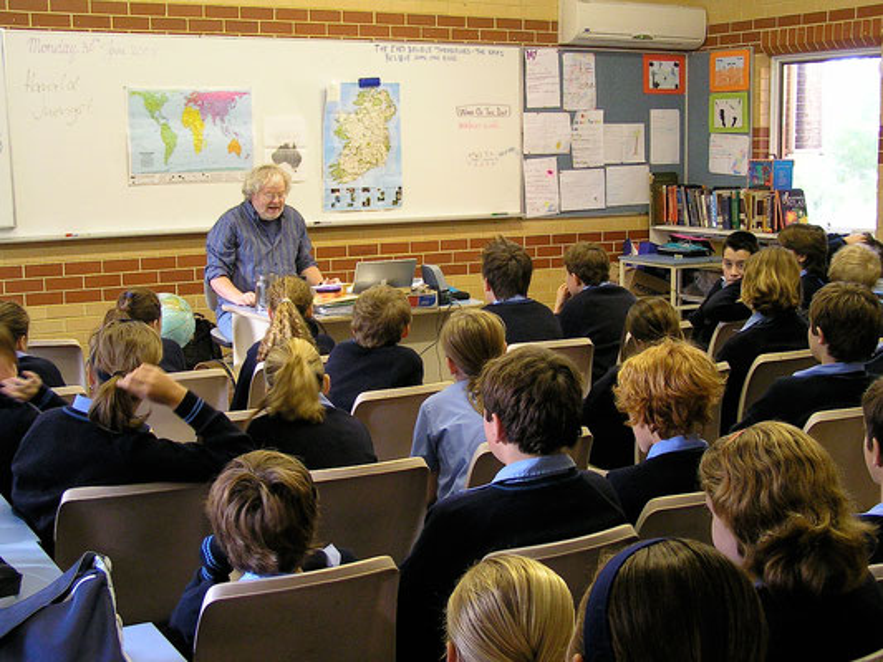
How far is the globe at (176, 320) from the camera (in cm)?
573.8
